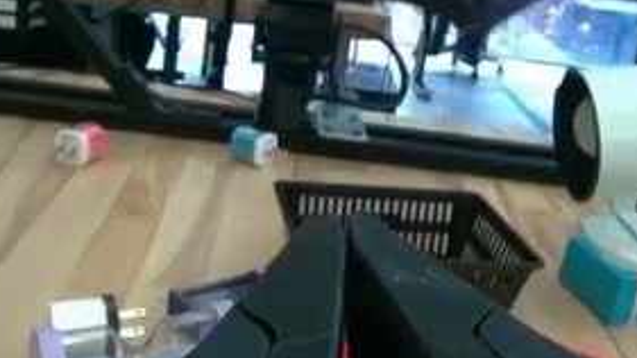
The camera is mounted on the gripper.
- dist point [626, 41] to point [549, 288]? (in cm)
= 397.3
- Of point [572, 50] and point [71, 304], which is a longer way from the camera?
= point [572, 50]
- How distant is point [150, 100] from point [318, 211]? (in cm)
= 27.9
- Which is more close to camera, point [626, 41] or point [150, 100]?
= point [150, 100]
